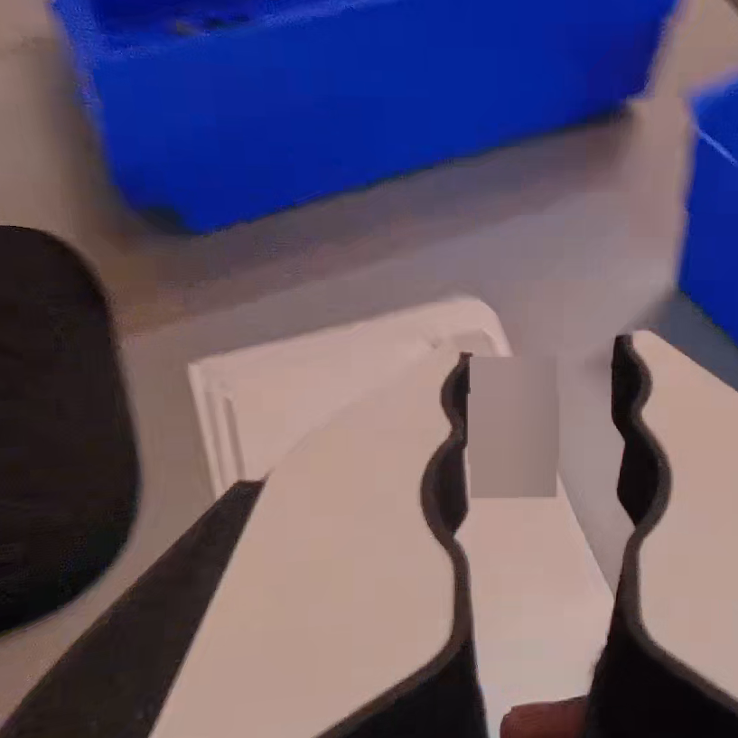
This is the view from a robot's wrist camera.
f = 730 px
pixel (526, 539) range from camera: 27.7cm
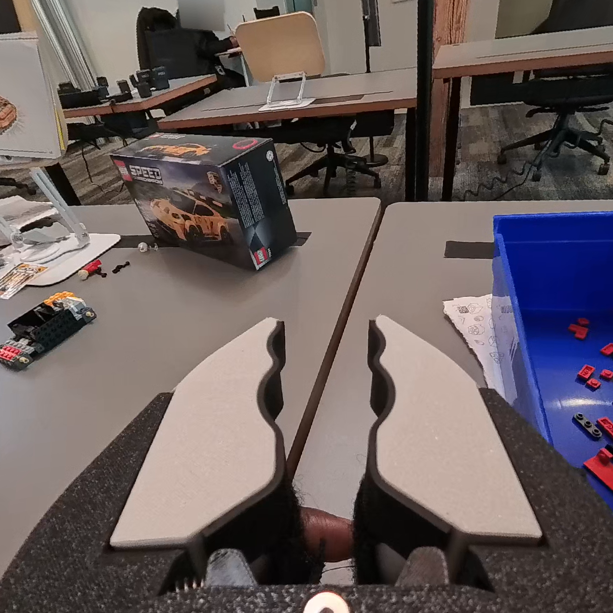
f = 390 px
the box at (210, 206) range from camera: 52.5cm
